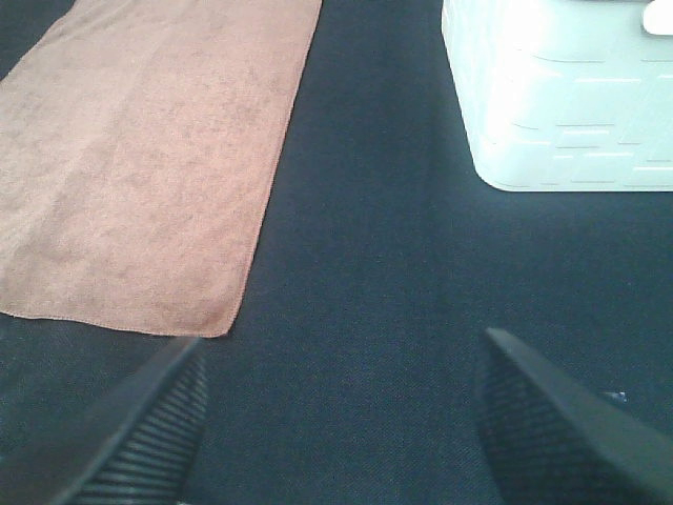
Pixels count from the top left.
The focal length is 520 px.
Query: Which would the camera see as farther away: the point at column 331, row 140 or the point at column 326, row 460?
Result: point at column 331, row 140
Query: depth from camera for the point at column 127, row 396
Measure in cm. Round it. Number only.
Result: 9
Query: Tell me whether the point at column 310, row 318 is closer to the camera than the point at column 87, row 31. Reply YES or NO.
Result: YES.
Query: Please identify which of the point at column 319, row 93 and the point at column 204, row 315 is nearest the camera.
Result: point at column 204, row 315
Query: Distance of the point at column 326, row 460 relative to the point at column 127, row 396, in cm? Round it. Number only.
Result: 26
Query: Measure the point at column 87, row 31 to the point at column 204, row 315, straight line. Measure in cm. Round it. Number only.
Result: 39
Query: Please estimate how far the point at column 310, row 318 lies from the point at column 319, row 93. Measure in cm. Round it. Number only.
Result: 26
